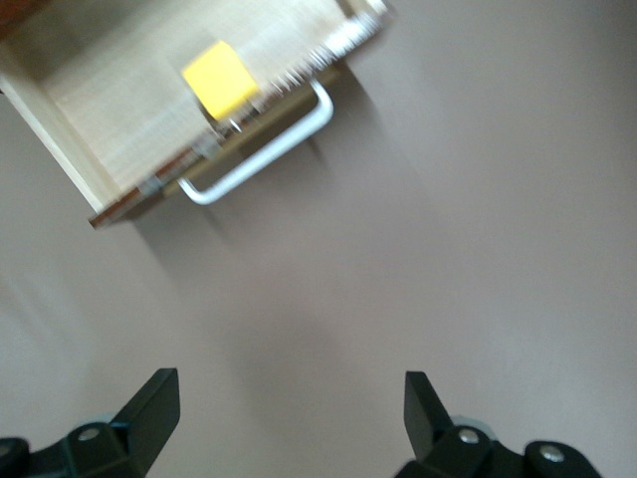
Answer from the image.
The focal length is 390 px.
- If the image were spun a whole turn in its own plane, would the handle lie to the left or right of the yellow block located at (217, 75)?
- Right
- Cropping steadily from the left border, which object starts losing pixels first: the yellow block located at (217, 75) or the handle?
- The yellow block
